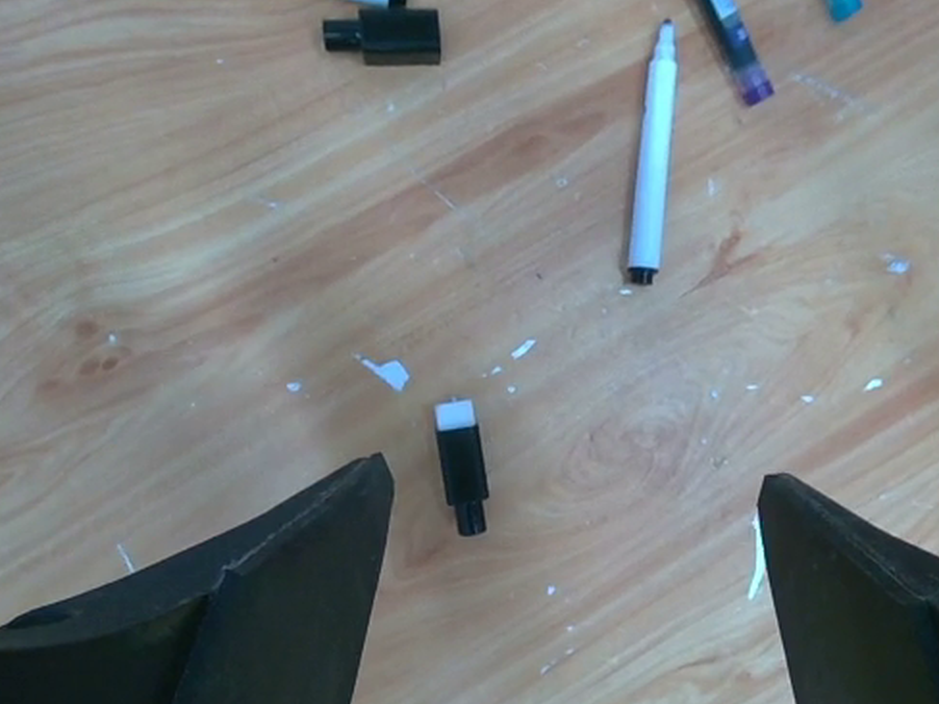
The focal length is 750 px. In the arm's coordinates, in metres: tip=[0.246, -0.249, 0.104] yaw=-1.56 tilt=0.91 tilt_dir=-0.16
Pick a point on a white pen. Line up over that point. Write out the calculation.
White pen: pixel (660, 93)
Going straight down, the gripper lands at: (516, 451)
Offset right in the image ≈ 0.042 m
Offset up in the image ≈ 0.115 m
Image right, in the arm's axes = (cos(yaw), sin(yaw)) = (cos(-1.56), sin(-1.56)) = (0.011, -1.000)
Image up, in the arm's axes = (-sin(yaw), cos(yaw)) = (1.000, 0.011)
Move = offset right × image right + offset up × image up = 0.042 × (0.011, -1.000) + 0.115 × (1.000, 0.011) = (0.115, -0.041) m
Target = tip + move = (0.246, -0.249) + (0.115, -0.041) = (0.361, -0.290) m
Distance to move = √(0.115² + (-0.041)²) = 0.122 m
Lined up before moving (within 0.02 m)? 0.122 ≥ 0.02, so no
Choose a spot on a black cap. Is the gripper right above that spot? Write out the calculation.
Black cap: pixel (391, 35)
Going straight down, the gripper lands at: (516, 451)
Offset right in the image ≈ -0.041 m
Offset up in the image ≈ 0.120 m
Image right, in the arm's axes = (cos(yaw), sin(yaw)) = (cos(-1.56), sin(-1.56)) = (0.011, -1.000)
Image up, in the arm's axes = (-sin(yaw), cos(yaw)) = (1.000, 0.011)
Move = offset right × image right + offset up × image up = -0.041 × (0.011, -1.000) + 0.120 × (1.000, 0.011) = (0.120, 0.042) m
Target = tip + move = (0.246, -0.249) + (0.120, 0.042) = (0.366, -0.207) m
Distance to move = √(0.120² + 0.042²) = 0.127 m
Lined up (within 0.02 m)? 0.127 ≥ 0.02, so no
